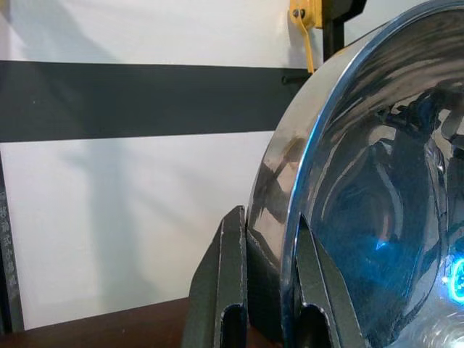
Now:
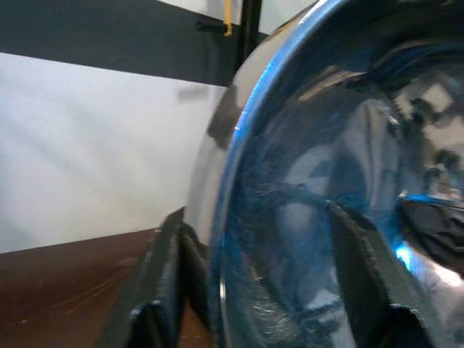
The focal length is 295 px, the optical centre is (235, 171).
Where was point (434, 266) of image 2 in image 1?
out of view
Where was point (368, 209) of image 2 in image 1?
out of view
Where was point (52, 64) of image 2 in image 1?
[162, 137]
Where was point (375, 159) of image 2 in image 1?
out of view
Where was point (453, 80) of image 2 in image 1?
out of view
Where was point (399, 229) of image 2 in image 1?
out of view
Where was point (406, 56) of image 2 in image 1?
out of view
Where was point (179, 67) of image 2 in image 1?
[268, 120]
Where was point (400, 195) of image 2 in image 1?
out of view
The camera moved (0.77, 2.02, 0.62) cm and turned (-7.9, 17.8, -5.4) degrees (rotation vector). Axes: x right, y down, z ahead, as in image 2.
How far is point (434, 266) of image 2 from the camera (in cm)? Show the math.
Match in image 1: out of view, so can't triangulate
Estimated depth ≈ 15.0 cm
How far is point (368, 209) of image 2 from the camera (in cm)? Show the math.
Match in image 1: out of view, so can't triangulate
Estimated depth ≈ 14.7 cm
